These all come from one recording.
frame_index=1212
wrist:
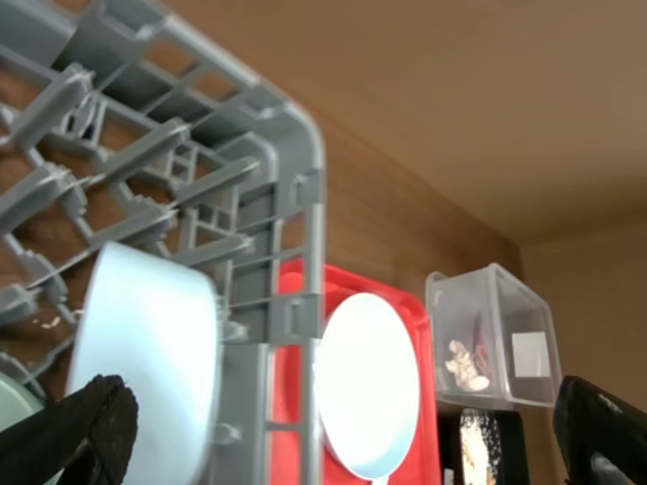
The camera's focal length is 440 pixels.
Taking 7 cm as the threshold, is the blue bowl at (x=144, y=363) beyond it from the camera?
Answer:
Yes.
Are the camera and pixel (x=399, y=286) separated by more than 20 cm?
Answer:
Yes.
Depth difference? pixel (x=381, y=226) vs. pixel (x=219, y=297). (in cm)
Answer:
24.1 cm.
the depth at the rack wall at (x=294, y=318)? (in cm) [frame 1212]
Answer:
29.1 cm.
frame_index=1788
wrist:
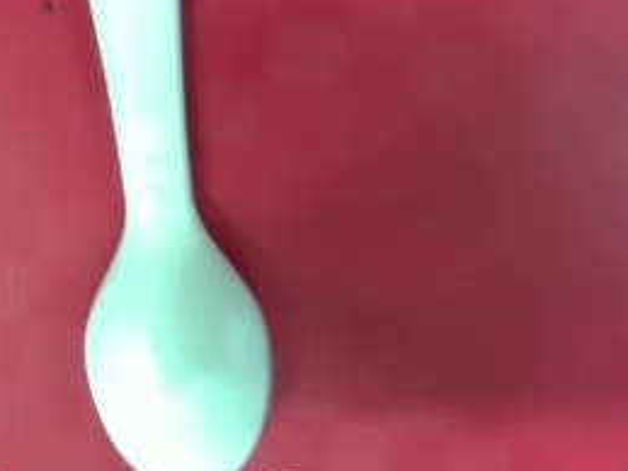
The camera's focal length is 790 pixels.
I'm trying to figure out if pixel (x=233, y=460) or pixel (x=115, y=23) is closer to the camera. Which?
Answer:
Pixel (x=115, y=23).
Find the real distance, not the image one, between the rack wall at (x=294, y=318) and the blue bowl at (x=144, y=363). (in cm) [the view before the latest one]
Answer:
13.8 cm.
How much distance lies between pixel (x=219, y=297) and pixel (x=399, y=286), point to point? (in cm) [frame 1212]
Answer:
30.5 cm.
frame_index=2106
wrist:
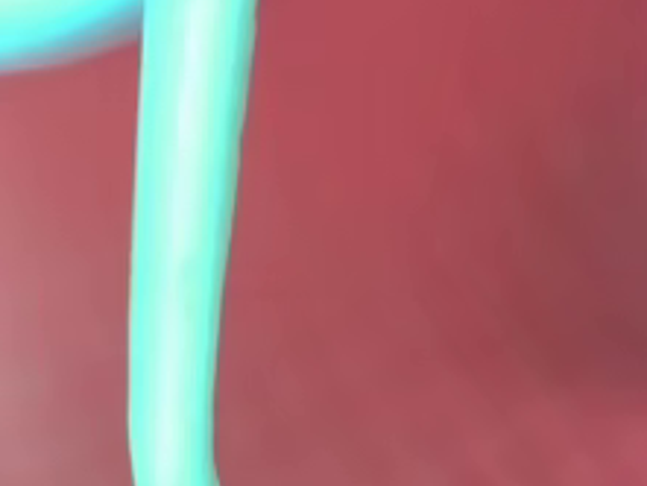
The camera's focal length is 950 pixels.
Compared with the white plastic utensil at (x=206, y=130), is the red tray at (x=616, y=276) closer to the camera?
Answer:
No.
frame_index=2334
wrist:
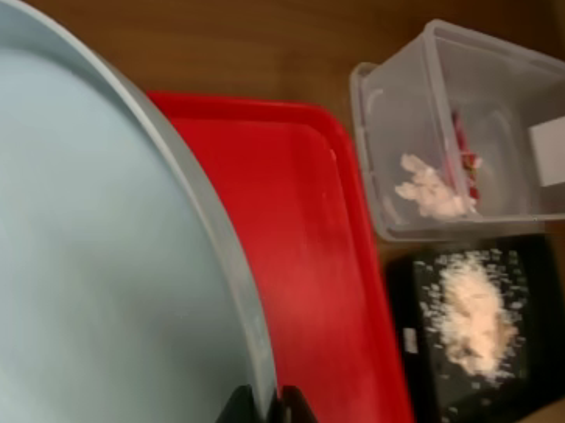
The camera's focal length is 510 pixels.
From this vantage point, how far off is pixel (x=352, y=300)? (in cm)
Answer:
45.0 cm.
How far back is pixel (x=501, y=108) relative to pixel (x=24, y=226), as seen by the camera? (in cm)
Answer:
55.5 cm.
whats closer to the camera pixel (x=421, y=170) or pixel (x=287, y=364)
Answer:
Pixel (x=287, y=364).
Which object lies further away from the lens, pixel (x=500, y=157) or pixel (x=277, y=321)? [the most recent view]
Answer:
Pixel (x=500, y=157).
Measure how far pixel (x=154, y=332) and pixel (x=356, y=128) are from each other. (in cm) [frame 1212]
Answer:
45.7 cm.
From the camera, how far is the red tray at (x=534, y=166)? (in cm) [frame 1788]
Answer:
15.7 cm.
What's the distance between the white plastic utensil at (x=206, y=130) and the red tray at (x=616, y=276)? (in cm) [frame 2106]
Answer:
18.7 cm.
